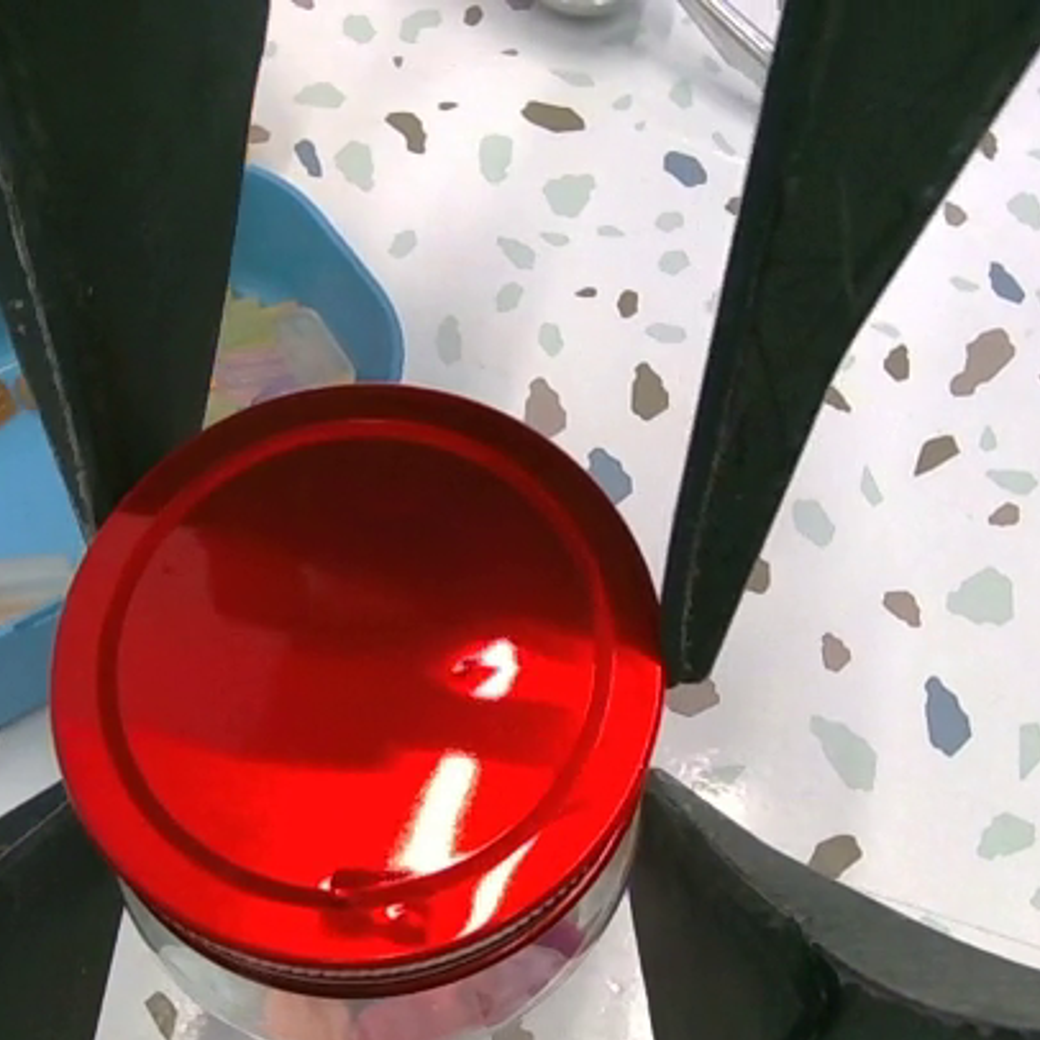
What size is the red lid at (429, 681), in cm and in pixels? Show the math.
True span ≈ 5.9 cm
Endpoints: (52, 681), (662, 681)
Span in the image = 662 − 52 = 610 px
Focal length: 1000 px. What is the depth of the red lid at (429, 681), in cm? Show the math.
Depth = focal length × true span ÷ span in the image = 1000 × 5.9 ÷ 610 = 9.7 cm
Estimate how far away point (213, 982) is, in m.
0.10
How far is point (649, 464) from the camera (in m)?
0.27
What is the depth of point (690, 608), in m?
0.10
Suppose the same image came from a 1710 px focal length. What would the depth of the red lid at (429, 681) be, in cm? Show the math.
Depth = focal length × true span ÷ span in the image = 1710 × 5.9 ÷ 610 = 16.5 cm
